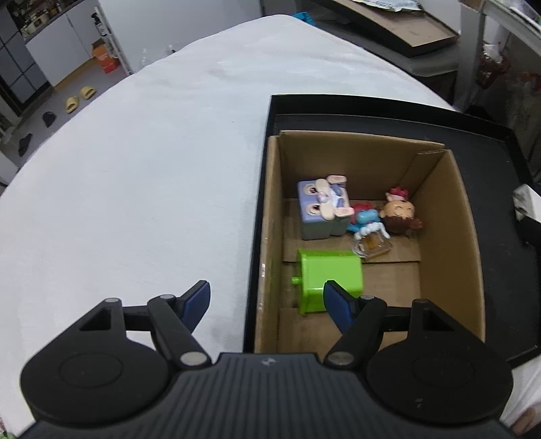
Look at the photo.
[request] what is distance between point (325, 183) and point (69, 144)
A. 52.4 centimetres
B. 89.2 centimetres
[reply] A. 52.4 centimetres
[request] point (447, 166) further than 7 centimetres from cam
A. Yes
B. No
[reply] A. Yes
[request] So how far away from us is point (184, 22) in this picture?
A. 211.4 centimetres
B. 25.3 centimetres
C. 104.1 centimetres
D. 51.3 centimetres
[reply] C. 104.1 centimetres
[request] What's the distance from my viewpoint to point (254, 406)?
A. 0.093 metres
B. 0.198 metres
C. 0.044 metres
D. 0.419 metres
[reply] C. 0.044 metres
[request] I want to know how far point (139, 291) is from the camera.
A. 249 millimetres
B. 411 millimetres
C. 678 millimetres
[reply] A. 249 millimetres
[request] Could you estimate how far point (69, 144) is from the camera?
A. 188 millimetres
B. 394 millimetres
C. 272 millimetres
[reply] B. 394 millimetres
